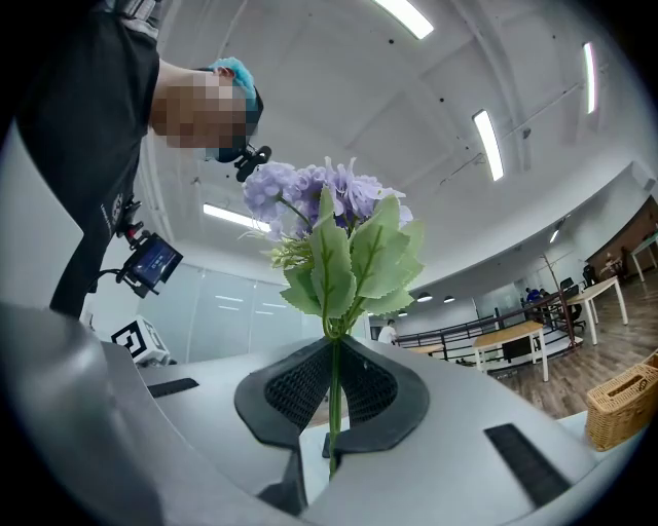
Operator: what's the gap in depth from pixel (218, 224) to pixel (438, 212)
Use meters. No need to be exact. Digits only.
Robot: 0.5
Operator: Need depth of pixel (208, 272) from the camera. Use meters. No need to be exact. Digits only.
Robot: 2.5
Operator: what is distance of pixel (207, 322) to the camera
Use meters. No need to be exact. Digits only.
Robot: 2.2
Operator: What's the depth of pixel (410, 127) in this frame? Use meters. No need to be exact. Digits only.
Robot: 1.8
